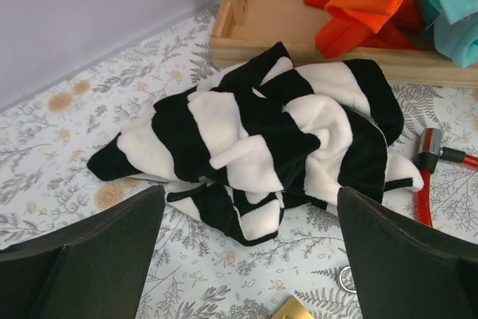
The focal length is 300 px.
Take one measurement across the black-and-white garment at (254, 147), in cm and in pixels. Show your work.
Physical size ~ 31.1 cm
Endpoints: (157, 180), (396, 100)
Size in the image = sqrt((396 - 157)**2 + (180 - 100)**2) = 252 px
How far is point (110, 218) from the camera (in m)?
0.100
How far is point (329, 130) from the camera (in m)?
0.330
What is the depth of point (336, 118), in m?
0.321
